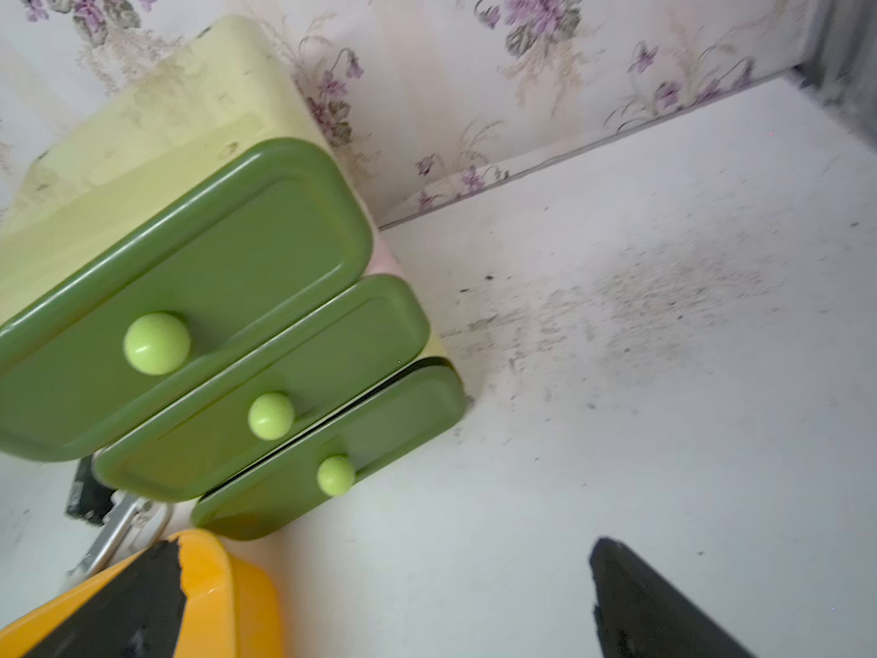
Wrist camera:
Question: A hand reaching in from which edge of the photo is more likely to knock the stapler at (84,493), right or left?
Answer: left

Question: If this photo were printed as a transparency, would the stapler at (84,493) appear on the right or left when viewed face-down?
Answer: right

